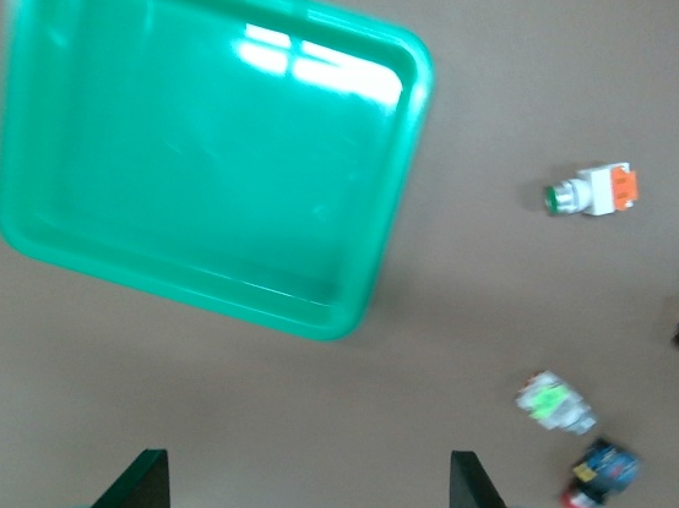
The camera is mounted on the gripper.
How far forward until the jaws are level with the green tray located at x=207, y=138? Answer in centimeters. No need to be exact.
26 cm.
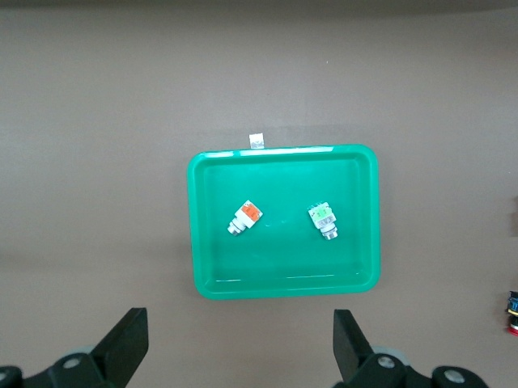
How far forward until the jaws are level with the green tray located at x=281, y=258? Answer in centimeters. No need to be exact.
41 cm.
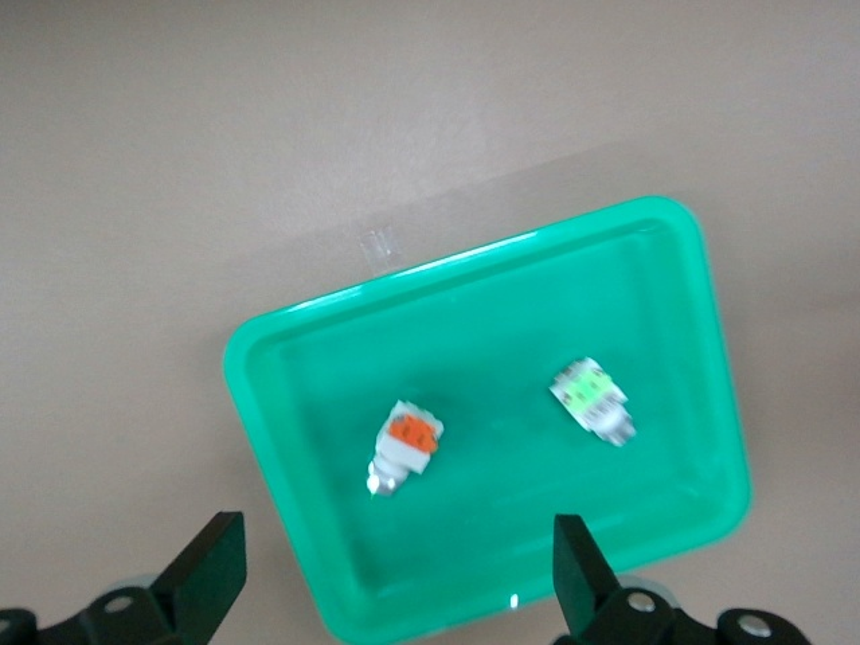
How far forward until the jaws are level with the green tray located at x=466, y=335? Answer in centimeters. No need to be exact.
22 cm.
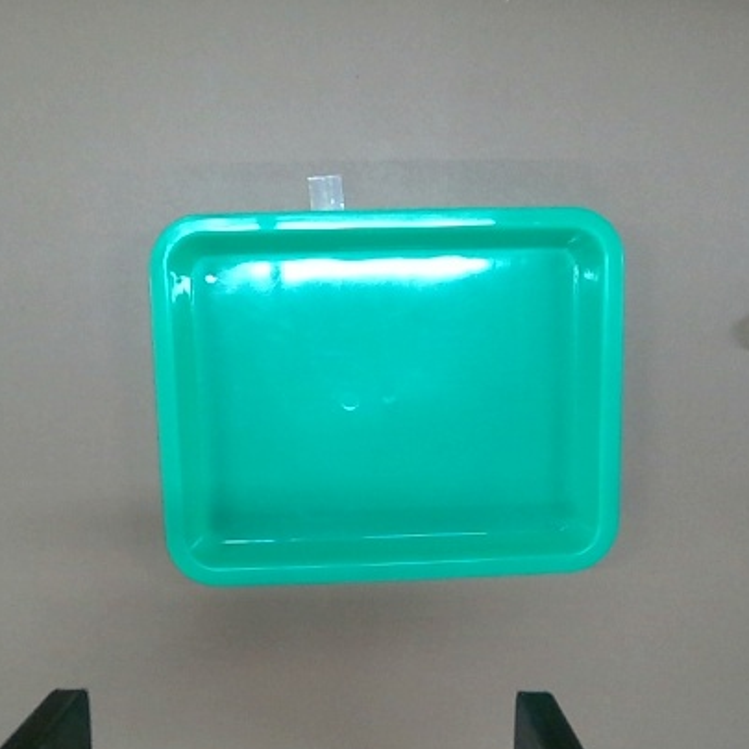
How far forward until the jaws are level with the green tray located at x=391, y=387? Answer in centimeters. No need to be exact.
38 cm.
